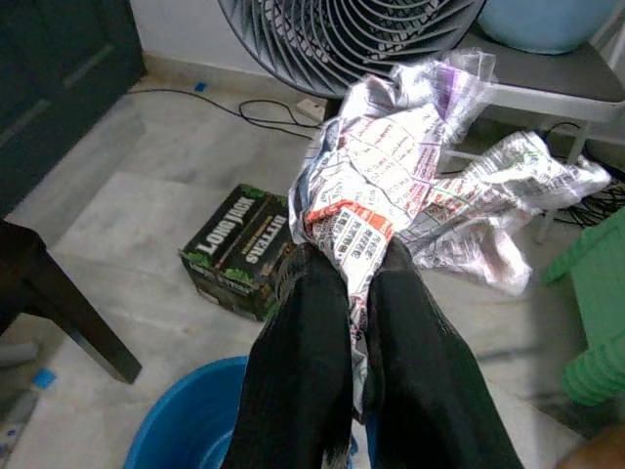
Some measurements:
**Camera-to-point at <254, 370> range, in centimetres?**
roughly 6 cm

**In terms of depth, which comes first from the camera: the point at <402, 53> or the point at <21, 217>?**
the point at <402, 53>

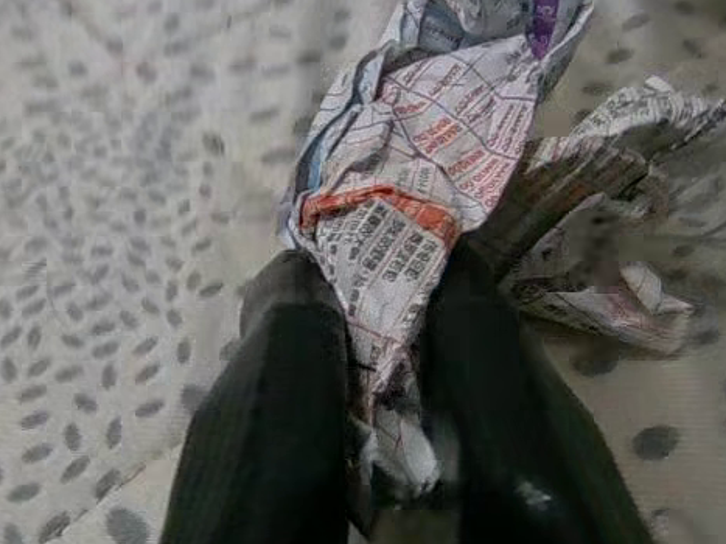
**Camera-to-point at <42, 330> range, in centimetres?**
roughly 12 cm

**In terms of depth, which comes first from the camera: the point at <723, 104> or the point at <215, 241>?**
the point at <723, 104>

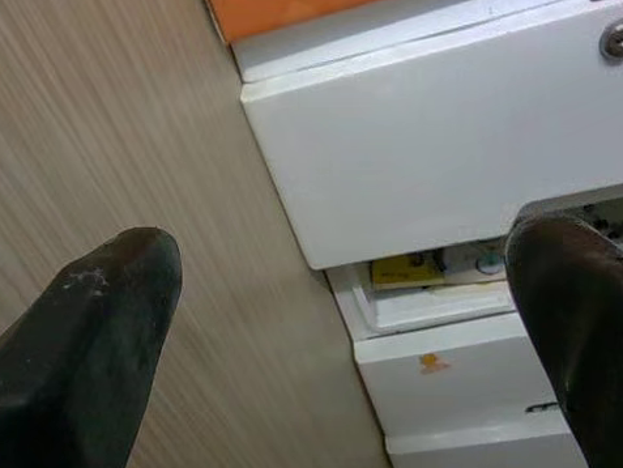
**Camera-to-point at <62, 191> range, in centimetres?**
roughly 14 cm

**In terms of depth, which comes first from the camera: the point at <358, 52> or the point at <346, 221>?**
the point at <358, 52>

